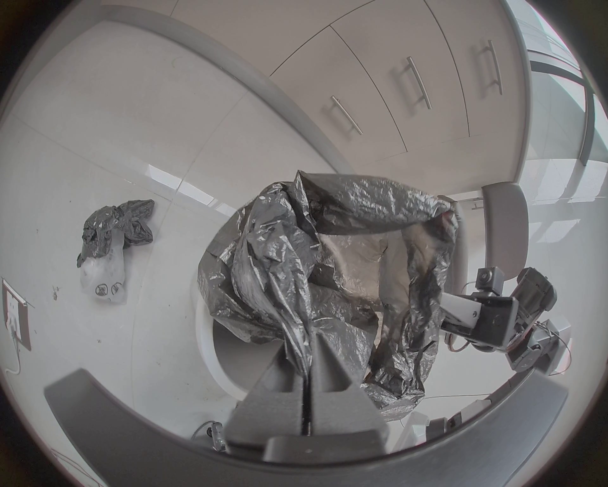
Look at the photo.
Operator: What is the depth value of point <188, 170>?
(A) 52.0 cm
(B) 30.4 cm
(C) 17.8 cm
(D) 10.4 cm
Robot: B
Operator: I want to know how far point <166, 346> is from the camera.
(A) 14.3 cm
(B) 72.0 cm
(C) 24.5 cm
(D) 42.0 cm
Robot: C
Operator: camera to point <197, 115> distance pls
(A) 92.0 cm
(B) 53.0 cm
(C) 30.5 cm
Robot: C
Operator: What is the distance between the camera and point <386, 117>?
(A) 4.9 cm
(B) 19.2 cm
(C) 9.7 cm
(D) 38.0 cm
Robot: D
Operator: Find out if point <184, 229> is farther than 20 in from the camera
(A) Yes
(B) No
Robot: B
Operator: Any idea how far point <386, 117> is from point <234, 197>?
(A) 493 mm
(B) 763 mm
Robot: A
